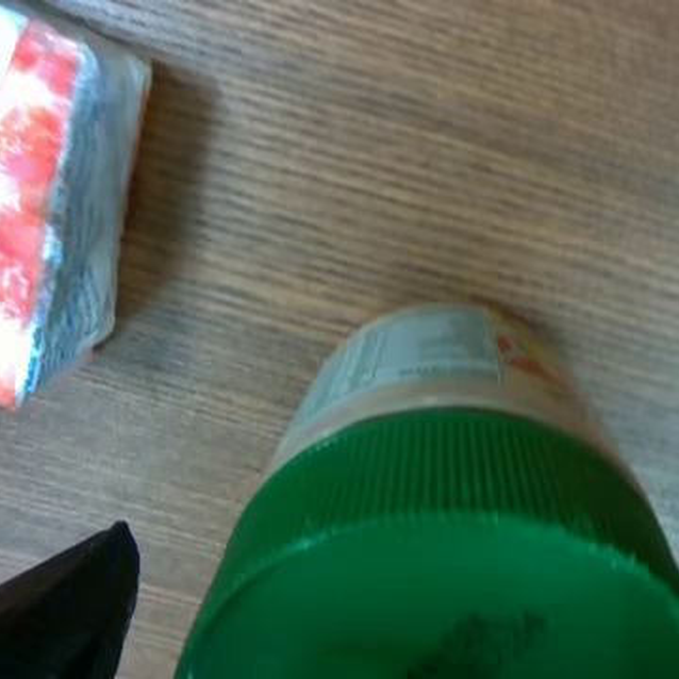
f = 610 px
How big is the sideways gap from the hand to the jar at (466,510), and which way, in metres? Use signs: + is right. +0.004
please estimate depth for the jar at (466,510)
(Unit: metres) 0.066
